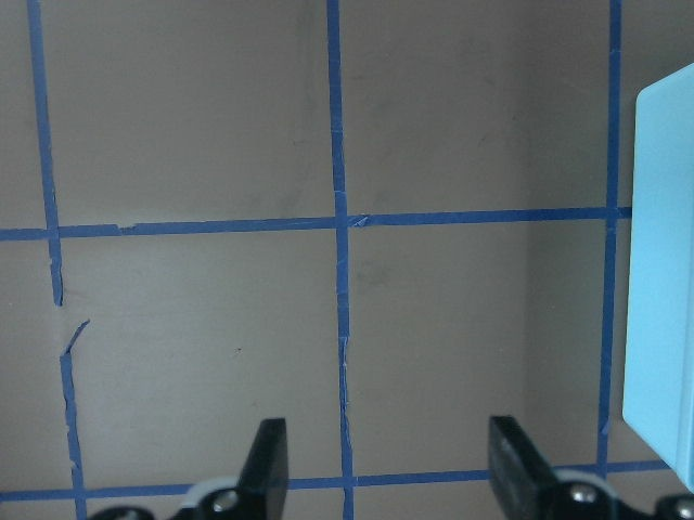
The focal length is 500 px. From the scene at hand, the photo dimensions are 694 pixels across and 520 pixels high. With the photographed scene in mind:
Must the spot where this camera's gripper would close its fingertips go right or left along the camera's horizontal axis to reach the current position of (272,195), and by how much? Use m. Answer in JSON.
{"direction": "left", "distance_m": 0.077}

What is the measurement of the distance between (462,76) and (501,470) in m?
0.356

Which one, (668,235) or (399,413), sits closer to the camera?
(668,235)

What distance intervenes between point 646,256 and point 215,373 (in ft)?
1.257

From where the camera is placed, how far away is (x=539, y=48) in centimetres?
42.2

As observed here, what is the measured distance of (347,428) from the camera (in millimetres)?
460

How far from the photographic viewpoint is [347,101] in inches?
16.64

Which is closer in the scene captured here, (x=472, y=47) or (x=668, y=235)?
(x=668, y=235)

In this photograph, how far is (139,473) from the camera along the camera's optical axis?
46.0 cm

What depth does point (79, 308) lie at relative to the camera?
0.438 meters

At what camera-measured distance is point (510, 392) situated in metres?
0.461

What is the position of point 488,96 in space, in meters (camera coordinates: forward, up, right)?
(0.426, 0.138, 0.118)

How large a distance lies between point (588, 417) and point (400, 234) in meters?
0.246

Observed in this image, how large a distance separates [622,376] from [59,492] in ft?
1.733

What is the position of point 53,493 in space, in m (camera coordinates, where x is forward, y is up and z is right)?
(0.460, -0.214, -0.271)

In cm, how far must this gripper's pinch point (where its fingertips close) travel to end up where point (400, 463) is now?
33.5

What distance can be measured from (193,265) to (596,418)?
392 mm

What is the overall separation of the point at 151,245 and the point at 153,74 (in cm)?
14.2

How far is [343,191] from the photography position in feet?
1.419

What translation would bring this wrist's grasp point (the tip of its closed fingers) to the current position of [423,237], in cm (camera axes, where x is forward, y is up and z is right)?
(28.0, 7.7, 5.3)

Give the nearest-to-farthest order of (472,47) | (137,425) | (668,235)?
(668,235)
(472,47)
(137,425)

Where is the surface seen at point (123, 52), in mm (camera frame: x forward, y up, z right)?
(412, 170, -185)

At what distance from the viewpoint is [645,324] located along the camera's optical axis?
423mm

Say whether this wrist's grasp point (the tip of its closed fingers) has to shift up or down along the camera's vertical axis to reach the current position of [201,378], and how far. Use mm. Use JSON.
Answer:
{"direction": "down", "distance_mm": 48}

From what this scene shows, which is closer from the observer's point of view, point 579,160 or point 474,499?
point 579,160

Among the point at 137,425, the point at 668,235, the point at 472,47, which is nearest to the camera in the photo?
the point at 668,235

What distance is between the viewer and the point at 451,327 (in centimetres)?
45.1
